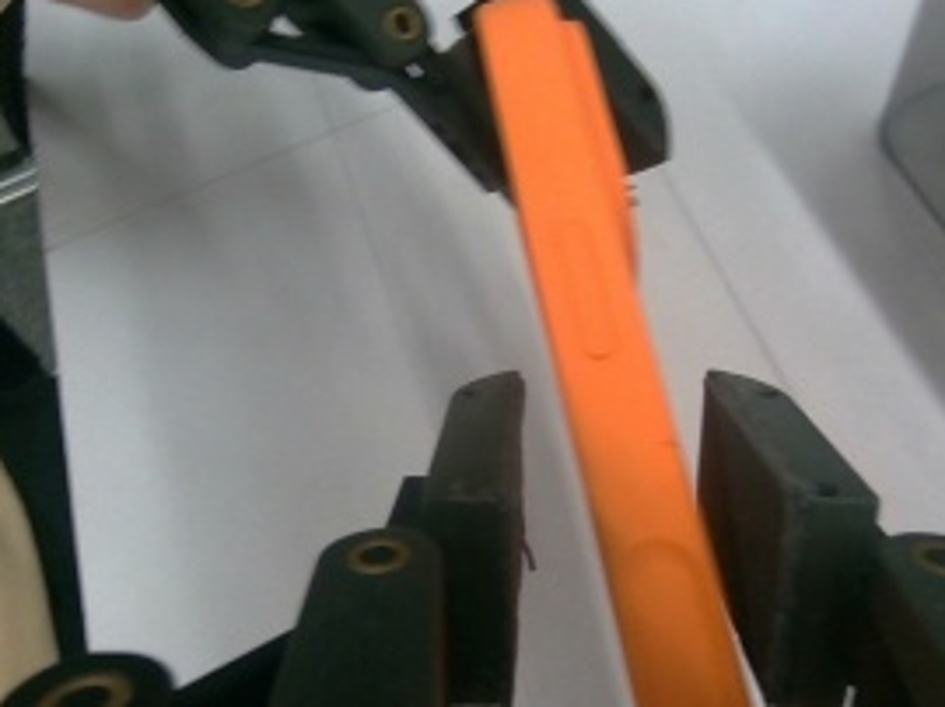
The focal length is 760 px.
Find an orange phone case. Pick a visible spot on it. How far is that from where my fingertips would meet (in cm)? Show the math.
Where the fingertips would meet: pixel (604, 442), depth ≈ 11.2 cm
Orange phone case: pixel (565, 159), depth ≈ 10.0 cm
Forward = object depth − fingertip depth = 10.0 − 11.2 = -1.2 cm
Right of the fingertips ≈ -0.6 cm
Down from the fingertips ≈ -3.8 cm
Straight-line distance = √(forward² + right² + down²) = √((-1.2)² + (-0.6)² + (-3.8)²) = 4.0 cm
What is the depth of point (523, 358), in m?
0.218
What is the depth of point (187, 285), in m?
0.245
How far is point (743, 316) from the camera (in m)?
0.213
